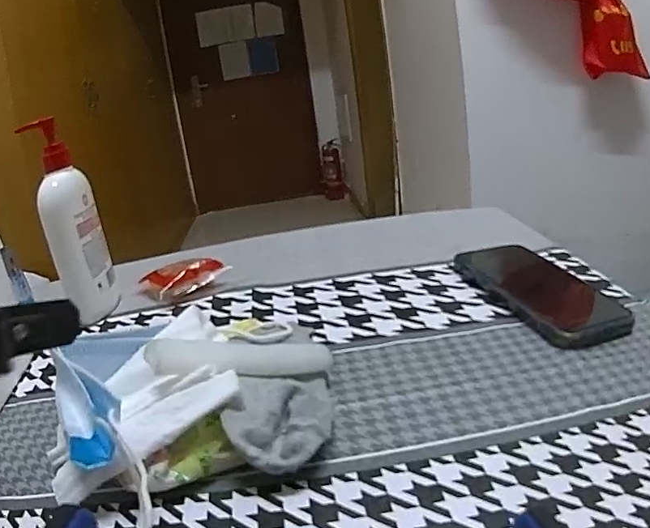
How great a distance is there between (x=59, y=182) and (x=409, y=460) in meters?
0.364

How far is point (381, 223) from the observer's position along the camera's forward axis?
587 millimetres

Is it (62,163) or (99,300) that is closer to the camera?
(62,163)

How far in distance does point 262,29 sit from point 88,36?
1.892 meters

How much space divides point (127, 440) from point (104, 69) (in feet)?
7.658

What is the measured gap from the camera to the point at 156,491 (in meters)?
0.221

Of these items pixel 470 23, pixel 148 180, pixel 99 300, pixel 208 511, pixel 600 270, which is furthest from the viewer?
pixel 148 180

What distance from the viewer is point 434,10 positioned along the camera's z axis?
1.345m

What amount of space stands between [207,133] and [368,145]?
1500 millimetres

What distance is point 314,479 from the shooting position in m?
0.221

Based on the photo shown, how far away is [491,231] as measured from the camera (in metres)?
0.534

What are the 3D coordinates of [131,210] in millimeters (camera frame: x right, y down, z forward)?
(-932, -287, 2300)

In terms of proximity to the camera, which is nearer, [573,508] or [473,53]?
[573,508]

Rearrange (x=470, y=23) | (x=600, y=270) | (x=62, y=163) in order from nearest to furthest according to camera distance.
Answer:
(x=62, y=163) < (x=470, y=23) < (x=600, y=270)

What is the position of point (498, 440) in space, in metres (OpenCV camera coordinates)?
(0.090, 0.086, 0.230)

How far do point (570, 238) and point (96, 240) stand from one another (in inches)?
55.71

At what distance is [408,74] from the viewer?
5.794ft

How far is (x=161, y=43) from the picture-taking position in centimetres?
343.2

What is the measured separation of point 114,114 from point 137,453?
7.672 ft

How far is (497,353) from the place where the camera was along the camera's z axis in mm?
306

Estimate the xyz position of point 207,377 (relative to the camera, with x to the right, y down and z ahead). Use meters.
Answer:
(-0.058, 0.055, 0.236)

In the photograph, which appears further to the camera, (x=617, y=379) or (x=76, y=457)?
(x=617, y=379)

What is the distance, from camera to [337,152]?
3.773 meters
